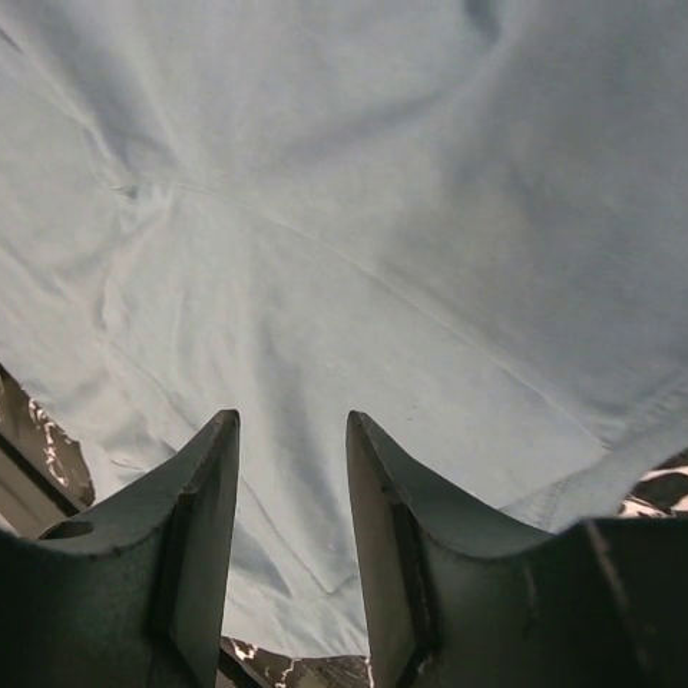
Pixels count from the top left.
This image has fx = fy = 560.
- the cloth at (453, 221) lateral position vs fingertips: right 2.1 inches
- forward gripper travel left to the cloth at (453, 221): 2.7 inches
